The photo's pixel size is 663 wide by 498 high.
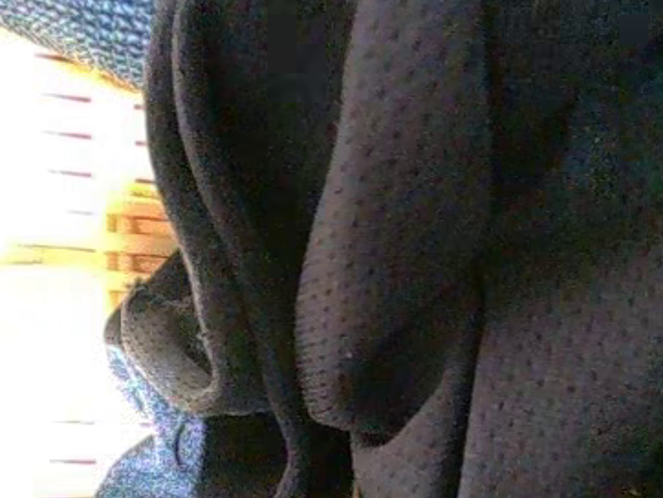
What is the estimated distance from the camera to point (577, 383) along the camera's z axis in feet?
0.188

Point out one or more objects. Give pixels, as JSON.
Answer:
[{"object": "black mesh garment", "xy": [532, 235]}]

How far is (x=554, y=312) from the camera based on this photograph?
0.058m

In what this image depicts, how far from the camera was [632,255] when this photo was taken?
0.185 ft

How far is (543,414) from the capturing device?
58 millimetres
